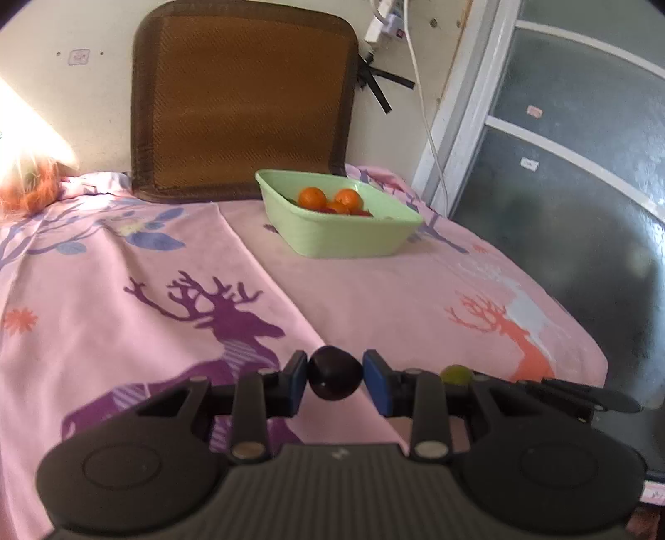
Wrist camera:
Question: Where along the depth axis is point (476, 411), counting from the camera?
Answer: ~3.1 inches

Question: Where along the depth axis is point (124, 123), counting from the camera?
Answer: ~13.2 inches

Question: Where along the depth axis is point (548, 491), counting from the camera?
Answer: ~1.5 inches

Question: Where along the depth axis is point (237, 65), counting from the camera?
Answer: ~14.4 inches

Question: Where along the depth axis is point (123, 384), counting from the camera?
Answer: ~5.4 inches

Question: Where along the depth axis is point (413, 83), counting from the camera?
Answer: ~22.4 inches

